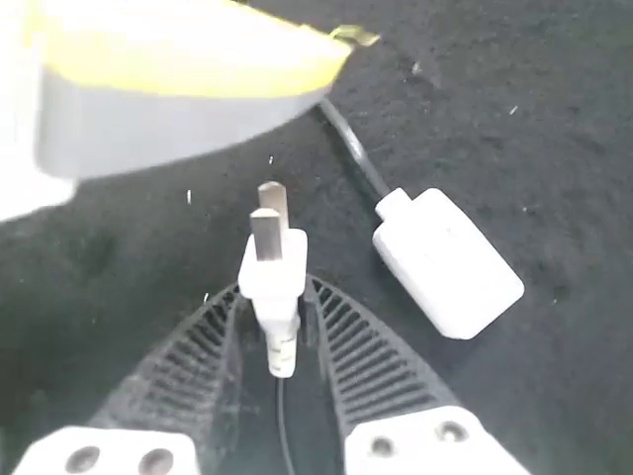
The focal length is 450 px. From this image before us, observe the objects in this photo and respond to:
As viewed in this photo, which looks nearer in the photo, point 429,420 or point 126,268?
point 429,420

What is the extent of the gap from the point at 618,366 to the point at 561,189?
7.1 centimetres

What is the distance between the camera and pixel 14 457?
0.478 feet

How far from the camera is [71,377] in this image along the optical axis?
15.3cm

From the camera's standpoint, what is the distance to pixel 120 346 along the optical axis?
15.7 cm

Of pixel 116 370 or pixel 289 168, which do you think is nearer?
pixel 116 370

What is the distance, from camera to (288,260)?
11.1 cm

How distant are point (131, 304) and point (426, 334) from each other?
4.23 inches

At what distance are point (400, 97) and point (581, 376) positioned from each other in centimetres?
12.8

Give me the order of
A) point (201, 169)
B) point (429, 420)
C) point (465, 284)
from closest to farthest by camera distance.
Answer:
point (429, 420), point (465, 284), point (201, 169)

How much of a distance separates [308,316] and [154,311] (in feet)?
0.23

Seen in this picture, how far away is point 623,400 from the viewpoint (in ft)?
0.55

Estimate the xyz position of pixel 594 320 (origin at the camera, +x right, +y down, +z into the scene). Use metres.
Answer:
(0.108, 0.034, 0.172)

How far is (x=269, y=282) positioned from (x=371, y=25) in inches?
5.37

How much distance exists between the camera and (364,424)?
79 millimetres

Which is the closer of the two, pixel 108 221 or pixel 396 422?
pixel 396 422

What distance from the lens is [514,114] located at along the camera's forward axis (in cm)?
18.9

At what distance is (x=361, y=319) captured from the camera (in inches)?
4.27

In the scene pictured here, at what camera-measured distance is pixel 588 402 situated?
0.17m

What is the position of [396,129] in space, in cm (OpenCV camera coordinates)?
(3.5, -4.1, 18.3)

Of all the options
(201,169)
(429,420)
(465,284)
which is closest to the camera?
(429,420)

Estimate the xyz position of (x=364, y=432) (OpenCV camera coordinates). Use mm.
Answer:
(9, 34, 77)

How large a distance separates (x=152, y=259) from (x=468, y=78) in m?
0.15
